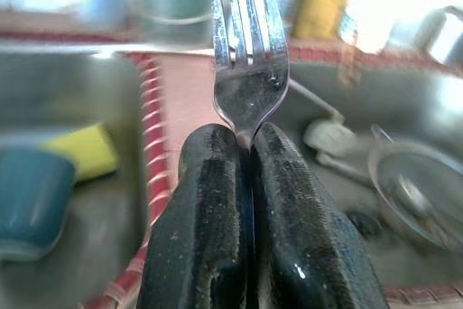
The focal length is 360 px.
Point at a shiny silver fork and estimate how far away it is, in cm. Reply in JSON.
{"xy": [251, 83], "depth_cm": 11.2}
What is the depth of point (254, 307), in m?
0.069
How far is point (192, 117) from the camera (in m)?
0.344
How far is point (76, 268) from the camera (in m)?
0.366
